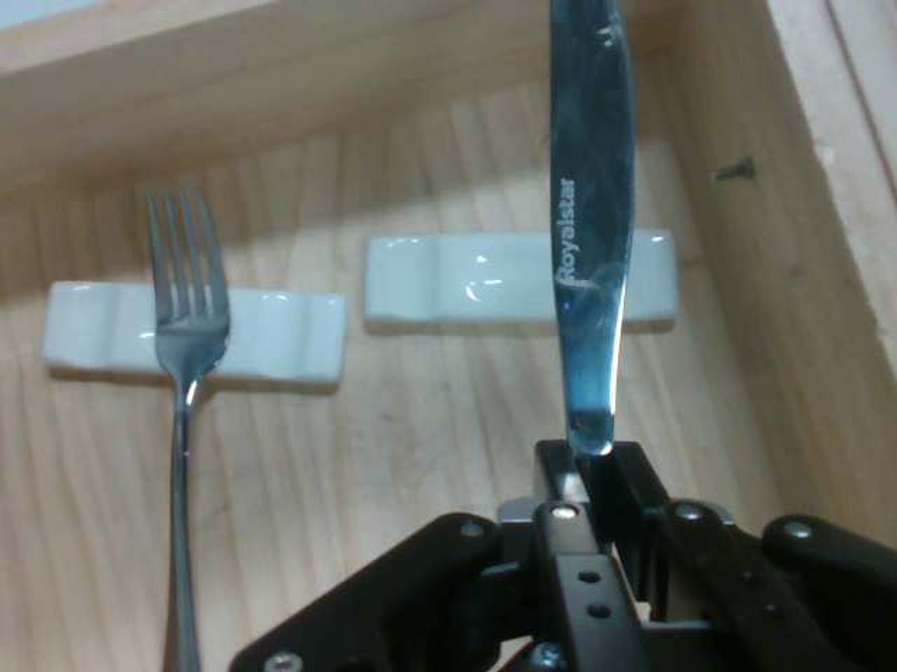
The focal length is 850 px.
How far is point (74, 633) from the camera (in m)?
0.31
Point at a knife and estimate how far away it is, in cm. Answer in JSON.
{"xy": [589, 252], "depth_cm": 17.2}
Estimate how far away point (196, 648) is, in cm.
30.6
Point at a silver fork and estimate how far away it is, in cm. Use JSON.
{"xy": [184, 308], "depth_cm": 31.7}
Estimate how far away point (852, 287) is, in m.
0.22
